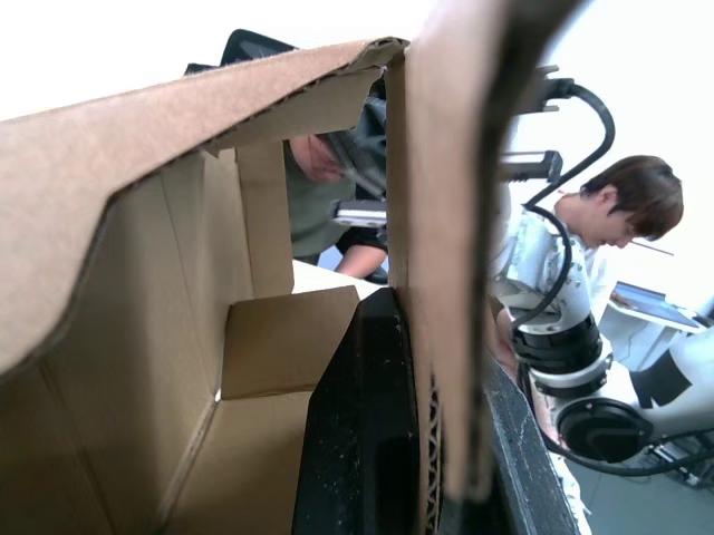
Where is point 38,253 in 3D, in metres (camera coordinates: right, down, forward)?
(-0.040, -0.002, 0.055)

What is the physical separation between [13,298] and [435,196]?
2.16 inches

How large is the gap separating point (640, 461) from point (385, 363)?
40.1 centimetres

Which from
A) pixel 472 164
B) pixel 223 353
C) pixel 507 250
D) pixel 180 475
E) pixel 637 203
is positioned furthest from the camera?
pixel 637 203

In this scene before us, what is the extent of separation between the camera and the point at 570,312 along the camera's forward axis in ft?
0.994

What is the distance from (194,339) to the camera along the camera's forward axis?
0.496ft

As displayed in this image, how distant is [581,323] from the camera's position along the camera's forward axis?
308 mm

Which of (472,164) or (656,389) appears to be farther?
(656,389)

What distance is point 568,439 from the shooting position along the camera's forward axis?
0.349 metres

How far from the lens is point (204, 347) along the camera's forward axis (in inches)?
6.38

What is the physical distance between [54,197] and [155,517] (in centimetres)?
9.6

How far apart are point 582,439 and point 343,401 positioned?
0.356m

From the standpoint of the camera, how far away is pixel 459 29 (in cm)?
5.0

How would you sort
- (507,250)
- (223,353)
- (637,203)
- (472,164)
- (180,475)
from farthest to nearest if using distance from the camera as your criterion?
(637,203) → (507,250) → (223,353) → (180,475) → (472,164)

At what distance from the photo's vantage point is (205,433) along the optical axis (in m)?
0.155

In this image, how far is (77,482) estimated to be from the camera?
88 mm

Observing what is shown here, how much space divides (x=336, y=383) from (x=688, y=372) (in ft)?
1.160

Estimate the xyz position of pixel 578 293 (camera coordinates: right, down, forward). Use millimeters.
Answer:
(151, 19, 299)

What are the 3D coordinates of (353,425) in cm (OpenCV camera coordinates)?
(-0.1, 2.2, 6.1)

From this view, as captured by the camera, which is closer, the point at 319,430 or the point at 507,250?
the point at 319,430

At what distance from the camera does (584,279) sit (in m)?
0.300

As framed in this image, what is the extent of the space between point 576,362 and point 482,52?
0.327m

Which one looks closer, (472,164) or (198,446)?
(472,164)
